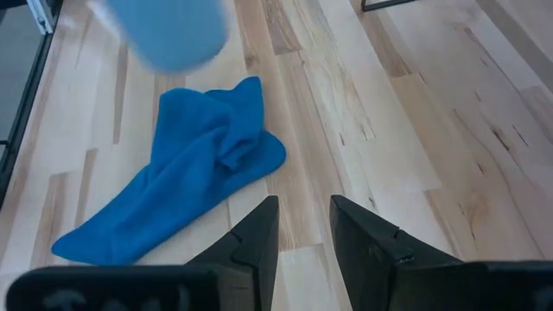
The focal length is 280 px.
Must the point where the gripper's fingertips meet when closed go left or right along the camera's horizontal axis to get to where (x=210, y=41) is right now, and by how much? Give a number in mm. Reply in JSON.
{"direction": "left", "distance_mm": 63}

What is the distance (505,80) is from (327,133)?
0.738ft

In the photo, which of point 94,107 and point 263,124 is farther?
point 94,107

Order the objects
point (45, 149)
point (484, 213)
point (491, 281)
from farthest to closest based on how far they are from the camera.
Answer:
1. point (45, 149)
2. point (484, 213)
3. point (491, 281)

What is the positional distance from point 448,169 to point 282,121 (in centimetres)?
18.9

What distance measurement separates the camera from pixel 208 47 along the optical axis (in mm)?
222

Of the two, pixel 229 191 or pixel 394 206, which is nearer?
pixel 394 206

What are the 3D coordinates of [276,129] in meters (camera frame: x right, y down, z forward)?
(-0.001, -0.034, 0.341)

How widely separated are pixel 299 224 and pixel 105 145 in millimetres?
267

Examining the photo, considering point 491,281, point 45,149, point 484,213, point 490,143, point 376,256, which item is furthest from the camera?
point 45,149

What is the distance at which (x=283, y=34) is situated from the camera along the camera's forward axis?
417mm

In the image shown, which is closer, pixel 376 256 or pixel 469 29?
pixel 376 256

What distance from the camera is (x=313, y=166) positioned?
313 mm

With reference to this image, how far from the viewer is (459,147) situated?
11.90 inches

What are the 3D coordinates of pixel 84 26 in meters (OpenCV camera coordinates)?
(-0.342, -0.232, 0.493)

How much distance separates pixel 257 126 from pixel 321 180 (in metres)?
0.098

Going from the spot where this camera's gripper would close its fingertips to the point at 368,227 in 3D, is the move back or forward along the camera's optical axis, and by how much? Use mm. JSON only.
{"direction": "back", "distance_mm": 33}

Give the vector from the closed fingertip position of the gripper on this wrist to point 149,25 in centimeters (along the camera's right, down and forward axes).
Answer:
(-9.8, -10.9, 8.2)

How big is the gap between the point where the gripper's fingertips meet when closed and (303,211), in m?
0.186

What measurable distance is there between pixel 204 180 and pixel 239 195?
0.136ft

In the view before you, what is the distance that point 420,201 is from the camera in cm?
28.1

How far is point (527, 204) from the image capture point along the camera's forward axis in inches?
10.54

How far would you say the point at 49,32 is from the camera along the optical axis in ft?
1.629

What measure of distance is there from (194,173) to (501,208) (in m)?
0.307

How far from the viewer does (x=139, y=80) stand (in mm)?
408

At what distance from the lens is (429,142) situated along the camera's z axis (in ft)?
1.016

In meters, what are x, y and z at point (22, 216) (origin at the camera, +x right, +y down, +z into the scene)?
(-0.298, 0.069, 0.324)
